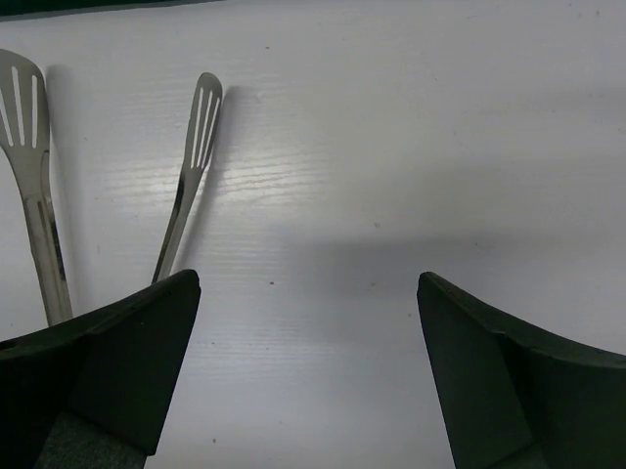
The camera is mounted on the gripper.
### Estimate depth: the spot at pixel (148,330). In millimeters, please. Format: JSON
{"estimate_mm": 109}

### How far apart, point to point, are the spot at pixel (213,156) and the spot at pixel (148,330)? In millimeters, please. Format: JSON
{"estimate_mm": 154}

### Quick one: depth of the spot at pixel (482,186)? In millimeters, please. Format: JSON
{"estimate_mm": 235}

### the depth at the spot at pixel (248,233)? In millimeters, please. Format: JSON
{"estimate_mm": 247}

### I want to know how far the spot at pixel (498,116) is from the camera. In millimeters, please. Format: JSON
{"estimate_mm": 230}

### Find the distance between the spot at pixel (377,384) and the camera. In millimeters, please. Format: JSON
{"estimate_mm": 254}

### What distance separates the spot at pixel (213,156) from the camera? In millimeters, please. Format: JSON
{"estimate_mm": 242}

